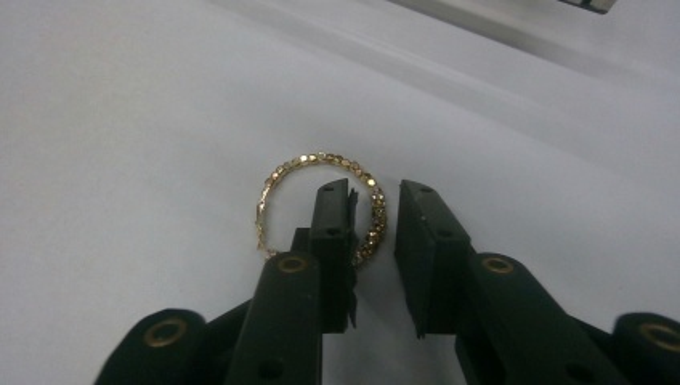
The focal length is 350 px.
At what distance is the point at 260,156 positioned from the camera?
0.13 metres

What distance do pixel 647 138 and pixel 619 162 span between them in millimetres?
17

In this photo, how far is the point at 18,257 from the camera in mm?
111

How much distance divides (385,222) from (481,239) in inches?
1.24

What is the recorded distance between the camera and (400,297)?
0.346ft

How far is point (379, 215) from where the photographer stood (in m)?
0.12

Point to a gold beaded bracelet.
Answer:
[321,158]

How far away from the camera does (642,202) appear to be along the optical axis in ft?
0.39

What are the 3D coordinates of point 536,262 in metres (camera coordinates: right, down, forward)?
(0.062, 0.022, 0.110)

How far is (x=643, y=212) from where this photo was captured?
0.12 metres

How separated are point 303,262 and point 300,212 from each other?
0.155 feet

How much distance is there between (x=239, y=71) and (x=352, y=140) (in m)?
0.06

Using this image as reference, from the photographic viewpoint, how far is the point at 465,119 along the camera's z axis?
13.2 centimetres

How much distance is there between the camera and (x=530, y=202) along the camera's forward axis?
0.387ft

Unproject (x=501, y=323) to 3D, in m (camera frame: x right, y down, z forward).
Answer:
(0.025, 0.021, 0.054)

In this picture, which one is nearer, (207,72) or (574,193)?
(574,193)

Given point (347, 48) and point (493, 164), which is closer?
point (493, 164)
